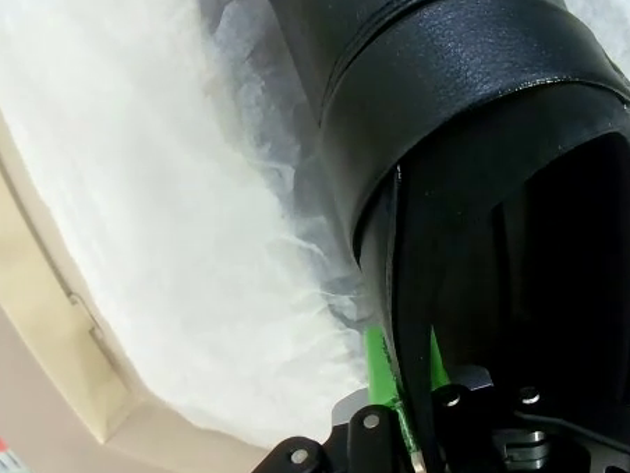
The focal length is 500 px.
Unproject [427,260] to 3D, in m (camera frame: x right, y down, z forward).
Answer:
(0.021, 0.004, 0.090)

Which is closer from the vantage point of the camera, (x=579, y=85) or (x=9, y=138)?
(x=579, y=85)

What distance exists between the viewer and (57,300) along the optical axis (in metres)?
0.297

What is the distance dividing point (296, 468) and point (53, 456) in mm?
393

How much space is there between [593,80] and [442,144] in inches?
1.24

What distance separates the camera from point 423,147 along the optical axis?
0.273ft

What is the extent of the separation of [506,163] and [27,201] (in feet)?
0.944

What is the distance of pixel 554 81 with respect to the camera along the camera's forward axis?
77 millimetres

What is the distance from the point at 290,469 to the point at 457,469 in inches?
1.40

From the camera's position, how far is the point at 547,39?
0.080 metres

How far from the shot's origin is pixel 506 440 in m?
0.098

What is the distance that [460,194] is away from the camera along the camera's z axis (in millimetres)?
84

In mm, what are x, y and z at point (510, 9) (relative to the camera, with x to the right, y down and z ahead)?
(37, -43, 84)

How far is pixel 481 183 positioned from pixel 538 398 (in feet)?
0.178

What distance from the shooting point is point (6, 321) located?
320 mm

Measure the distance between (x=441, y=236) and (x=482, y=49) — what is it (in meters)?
0.034

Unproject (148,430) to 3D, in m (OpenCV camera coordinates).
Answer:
(-0.117, 0.135, 0.321)

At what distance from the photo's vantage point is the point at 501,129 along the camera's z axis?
0.079m

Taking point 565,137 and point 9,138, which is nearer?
point 565,137

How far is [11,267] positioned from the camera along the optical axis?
27.0 centimetres
